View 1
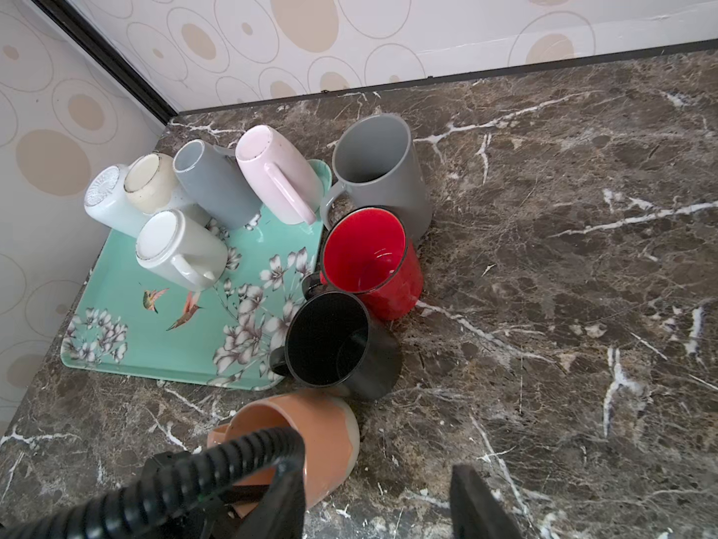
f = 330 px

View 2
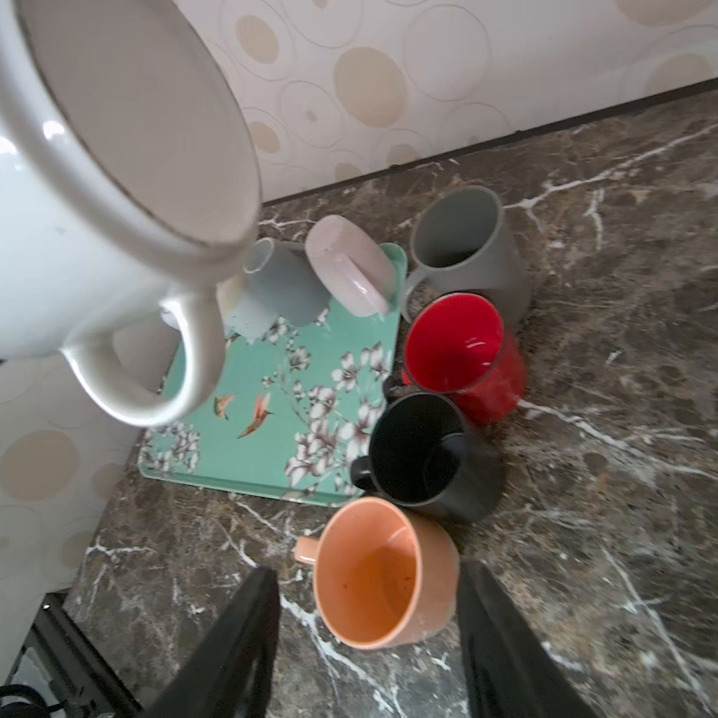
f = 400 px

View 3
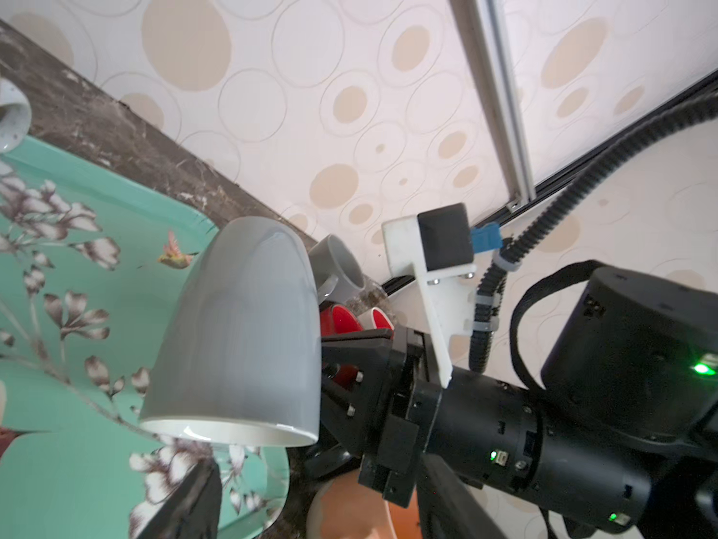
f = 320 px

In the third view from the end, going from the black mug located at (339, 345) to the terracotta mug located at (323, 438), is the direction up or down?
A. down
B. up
A
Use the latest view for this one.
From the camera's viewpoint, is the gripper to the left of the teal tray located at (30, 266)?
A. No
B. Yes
A
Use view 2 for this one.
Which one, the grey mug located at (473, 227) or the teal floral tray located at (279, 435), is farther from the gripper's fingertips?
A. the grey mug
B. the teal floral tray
B
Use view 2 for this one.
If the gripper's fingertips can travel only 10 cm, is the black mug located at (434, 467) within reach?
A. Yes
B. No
B
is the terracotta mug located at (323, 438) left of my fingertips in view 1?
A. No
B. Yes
B
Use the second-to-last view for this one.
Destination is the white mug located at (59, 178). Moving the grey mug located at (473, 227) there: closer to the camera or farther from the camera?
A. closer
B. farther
A
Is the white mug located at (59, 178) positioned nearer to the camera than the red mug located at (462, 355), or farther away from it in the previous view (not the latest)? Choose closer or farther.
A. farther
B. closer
B
